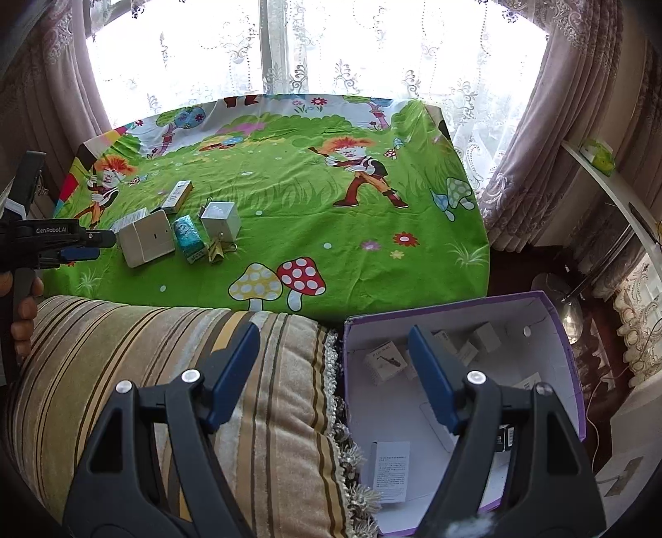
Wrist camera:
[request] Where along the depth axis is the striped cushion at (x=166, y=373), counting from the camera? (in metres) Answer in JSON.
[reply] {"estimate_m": 0.14}
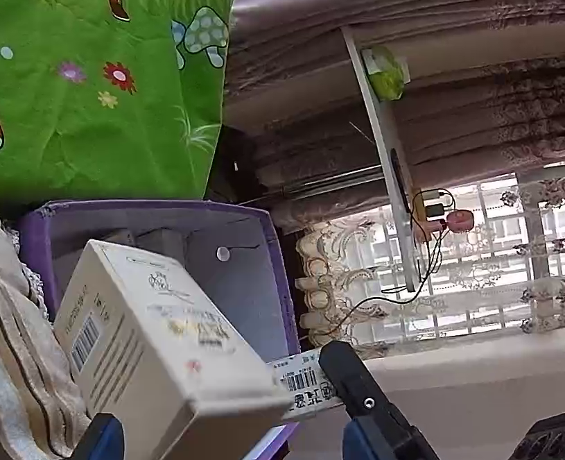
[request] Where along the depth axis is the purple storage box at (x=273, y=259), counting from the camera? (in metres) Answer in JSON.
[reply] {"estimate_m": 0.49}
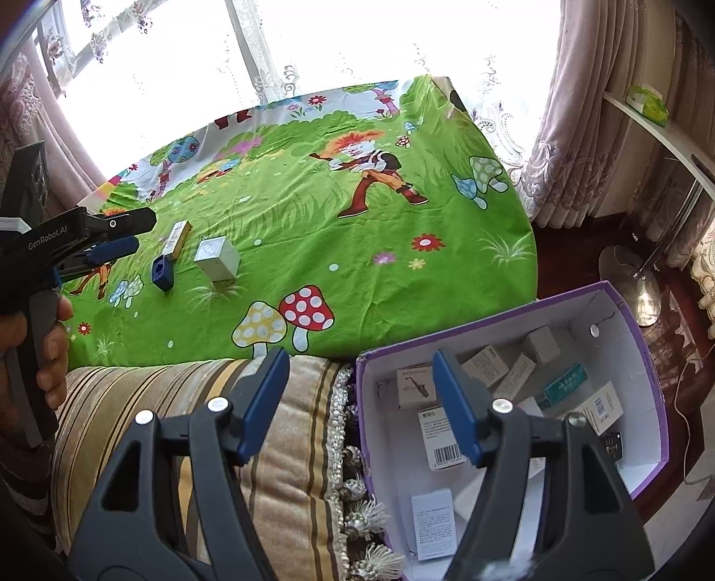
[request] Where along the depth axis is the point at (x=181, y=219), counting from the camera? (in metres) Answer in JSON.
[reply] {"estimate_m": 0.43}
